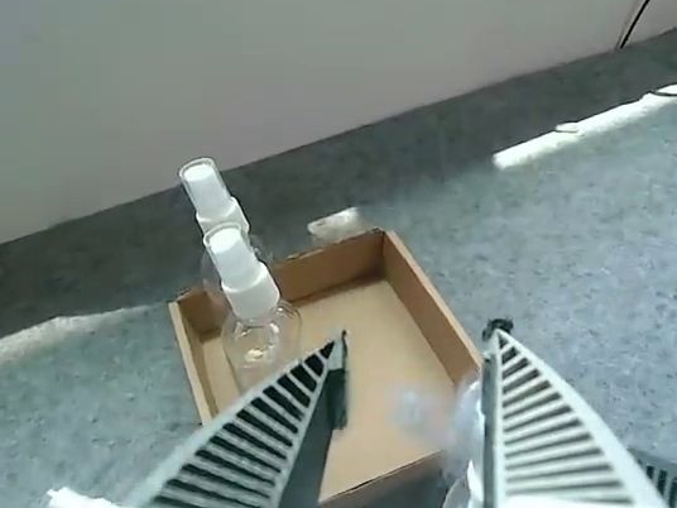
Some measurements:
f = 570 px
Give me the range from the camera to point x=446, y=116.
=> It's roughly 54.5 cm from the lens.
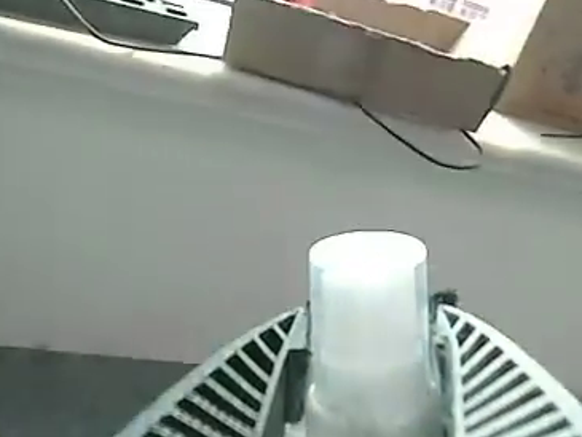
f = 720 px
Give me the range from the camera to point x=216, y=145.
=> It's roughly 52.5 cm from the lens.
